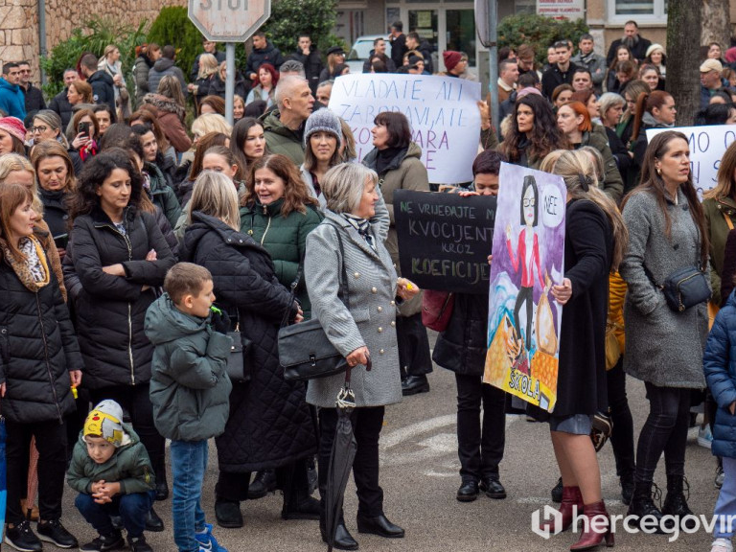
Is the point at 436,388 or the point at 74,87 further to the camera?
the point at 74,87

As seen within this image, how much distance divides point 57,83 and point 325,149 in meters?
15.7

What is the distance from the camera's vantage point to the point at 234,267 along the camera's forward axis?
19.3 feet

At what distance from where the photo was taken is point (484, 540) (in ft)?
19.1

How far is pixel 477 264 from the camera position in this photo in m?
6.24

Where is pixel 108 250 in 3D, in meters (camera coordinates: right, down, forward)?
(-1.28, -0.13, 5.98)

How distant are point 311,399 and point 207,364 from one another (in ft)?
2.21

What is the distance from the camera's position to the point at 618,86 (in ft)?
54.5

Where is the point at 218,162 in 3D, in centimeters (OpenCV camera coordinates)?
(-85, -65, 692)

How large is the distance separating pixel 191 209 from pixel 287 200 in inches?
19.5

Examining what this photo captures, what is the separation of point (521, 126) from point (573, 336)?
2978mm

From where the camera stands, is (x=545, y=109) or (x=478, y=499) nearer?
(x=478, y=499)

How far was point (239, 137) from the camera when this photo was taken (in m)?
7.44

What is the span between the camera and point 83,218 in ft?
19.6

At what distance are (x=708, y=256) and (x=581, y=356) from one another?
3.41 feet

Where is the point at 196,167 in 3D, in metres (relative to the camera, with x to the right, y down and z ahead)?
(-1.05, -0.67, 7.44)

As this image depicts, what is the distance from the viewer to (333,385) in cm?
572

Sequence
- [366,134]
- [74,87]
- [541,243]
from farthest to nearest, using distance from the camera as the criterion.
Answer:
[74,87] > [366,134] > [541,243]

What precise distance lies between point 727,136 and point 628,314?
260 centimetres

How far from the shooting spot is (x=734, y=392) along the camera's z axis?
17.7ft

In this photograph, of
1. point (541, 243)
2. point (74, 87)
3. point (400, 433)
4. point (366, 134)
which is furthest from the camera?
point (74, 87)

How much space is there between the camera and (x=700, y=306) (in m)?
5.91

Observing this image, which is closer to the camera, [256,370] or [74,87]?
[256,370]
